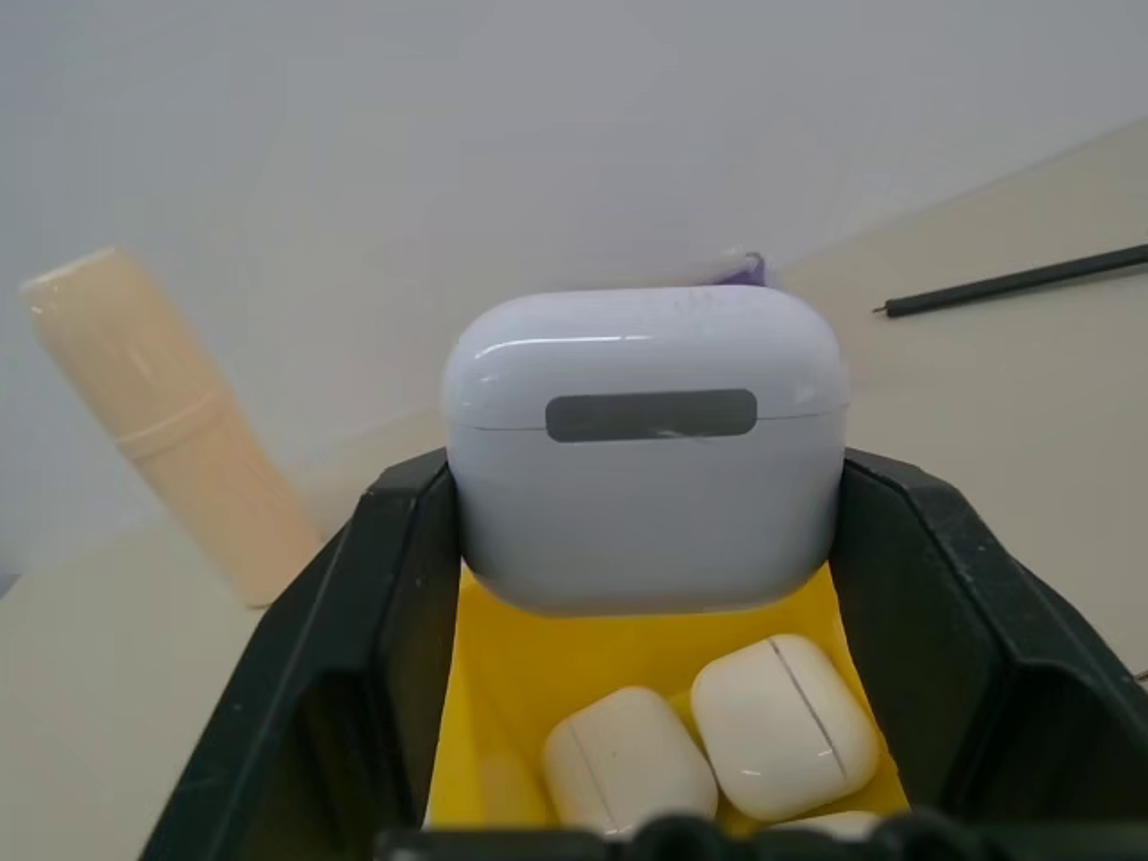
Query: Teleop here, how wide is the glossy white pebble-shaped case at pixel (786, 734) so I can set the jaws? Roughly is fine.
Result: About 4 centimetres.
